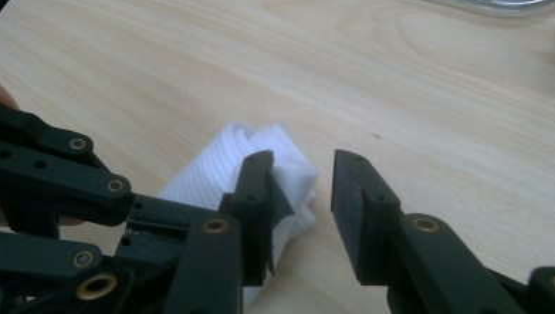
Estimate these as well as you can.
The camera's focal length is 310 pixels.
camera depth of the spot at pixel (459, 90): 153 millimeters
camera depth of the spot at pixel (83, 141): 93 millimeters
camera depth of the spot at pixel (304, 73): 182 millimeters
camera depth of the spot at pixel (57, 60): 249 millimeters
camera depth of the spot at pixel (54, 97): 237 millimeters
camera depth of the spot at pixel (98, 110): 220 millimeters
